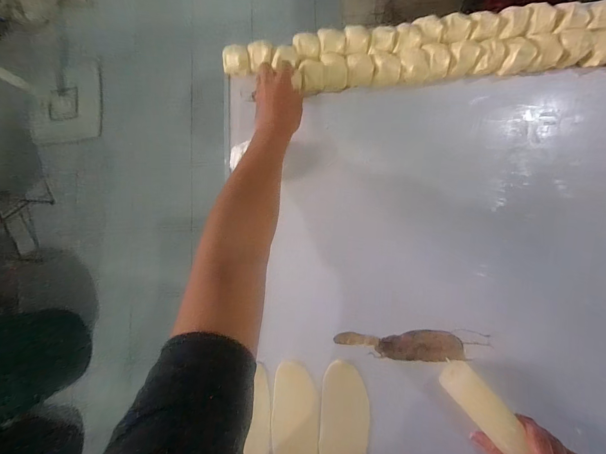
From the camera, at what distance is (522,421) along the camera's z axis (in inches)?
16.75

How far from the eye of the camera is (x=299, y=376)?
0.515m

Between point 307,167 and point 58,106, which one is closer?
point 307,167

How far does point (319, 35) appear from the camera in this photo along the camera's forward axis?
0.529 metres

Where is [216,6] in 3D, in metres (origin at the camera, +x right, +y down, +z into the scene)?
(-0.443, -1.130, 1.537)

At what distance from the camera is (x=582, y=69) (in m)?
0.490

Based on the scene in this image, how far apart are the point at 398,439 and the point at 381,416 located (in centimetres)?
4.5

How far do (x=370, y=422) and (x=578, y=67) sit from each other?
674 mm

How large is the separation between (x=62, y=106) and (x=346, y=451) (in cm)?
191.7

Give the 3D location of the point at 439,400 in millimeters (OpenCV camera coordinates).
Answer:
(216, 275, 477)

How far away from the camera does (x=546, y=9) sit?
0.479 metres

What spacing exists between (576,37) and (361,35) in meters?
0.328

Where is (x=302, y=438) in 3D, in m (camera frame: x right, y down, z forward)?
(-0.001, 0.353, 0.501)

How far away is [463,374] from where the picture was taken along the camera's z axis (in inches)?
17.82

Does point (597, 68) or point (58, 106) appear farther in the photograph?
point (58, 106)

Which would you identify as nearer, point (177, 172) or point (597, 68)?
point (597, 68)

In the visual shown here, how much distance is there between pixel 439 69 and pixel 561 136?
235 mm

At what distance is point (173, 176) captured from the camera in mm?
1548

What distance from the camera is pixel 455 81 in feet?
1.679

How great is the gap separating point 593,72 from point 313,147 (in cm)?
46.9

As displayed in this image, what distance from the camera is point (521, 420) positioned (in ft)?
1.399
